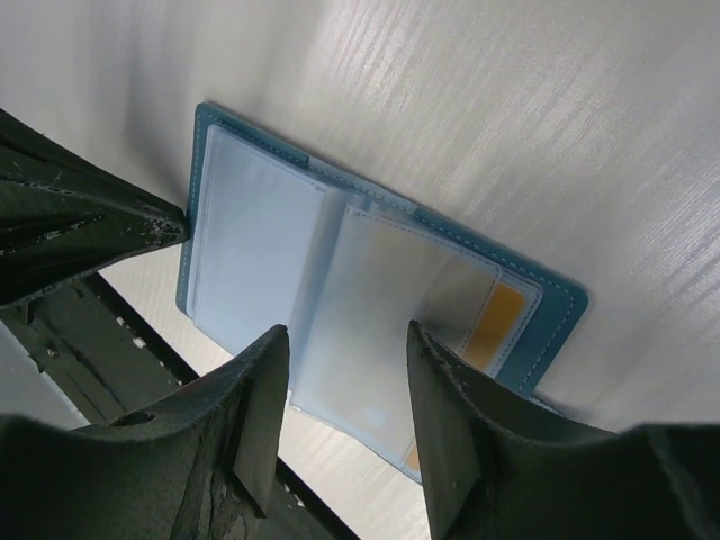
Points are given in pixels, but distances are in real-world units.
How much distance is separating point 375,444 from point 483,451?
12.8 centimetres

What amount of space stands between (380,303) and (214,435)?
94 mm

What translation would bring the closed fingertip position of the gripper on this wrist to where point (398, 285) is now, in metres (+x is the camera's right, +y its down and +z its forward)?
(0.017, -0.016, 0.002)

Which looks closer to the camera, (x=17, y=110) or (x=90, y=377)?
(x=17, y=110)

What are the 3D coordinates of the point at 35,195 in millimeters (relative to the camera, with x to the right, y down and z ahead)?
(-117, -28, 157)

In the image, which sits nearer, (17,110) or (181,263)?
(181,263)

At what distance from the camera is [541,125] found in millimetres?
117

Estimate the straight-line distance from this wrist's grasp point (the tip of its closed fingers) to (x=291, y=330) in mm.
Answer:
39

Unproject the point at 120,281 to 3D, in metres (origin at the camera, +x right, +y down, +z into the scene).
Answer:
(-0.138, 0.005, 0.252)

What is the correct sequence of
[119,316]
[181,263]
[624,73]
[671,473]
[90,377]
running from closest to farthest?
[671,473]
[624,73]
[181,263]
[119,316]
[90,377]

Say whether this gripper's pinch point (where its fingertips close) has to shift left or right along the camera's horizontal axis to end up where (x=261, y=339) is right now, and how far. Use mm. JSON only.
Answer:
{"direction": "left", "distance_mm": 24}

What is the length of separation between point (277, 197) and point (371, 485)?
13.2 cm

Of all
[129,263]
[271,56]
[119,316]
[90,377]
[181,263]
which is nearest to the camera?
[271,56]

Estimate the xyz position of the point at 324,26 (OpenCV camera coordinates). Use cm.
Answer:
(-1.1, -7.9, 14.0)

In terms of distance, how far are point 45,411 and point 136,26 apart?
13.02 inches

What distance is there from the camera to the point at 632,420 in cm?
12.8

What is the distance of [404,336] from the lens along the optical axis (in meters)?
0.156

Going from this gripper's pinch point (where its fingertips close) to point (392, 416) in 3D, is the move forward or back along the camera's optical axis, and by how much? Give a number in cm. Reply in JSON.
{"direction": "forward", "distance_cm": 2.2}

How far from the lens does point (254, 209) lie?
169 mm

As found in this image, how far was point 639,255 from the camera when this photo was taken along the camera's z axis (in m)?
0.115

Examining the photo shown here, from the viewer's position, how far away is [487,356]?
14.4cm

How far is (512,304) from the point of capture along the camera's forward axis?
0.135 m

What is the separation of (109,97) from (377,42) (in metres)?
0.143

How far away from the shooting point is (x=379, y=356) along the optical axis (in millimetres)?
163

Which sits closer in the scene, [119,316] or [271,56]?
[271,56]

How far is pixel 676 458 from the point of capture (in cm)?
3.3

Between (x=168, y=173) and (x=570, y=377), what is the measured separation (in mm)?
183
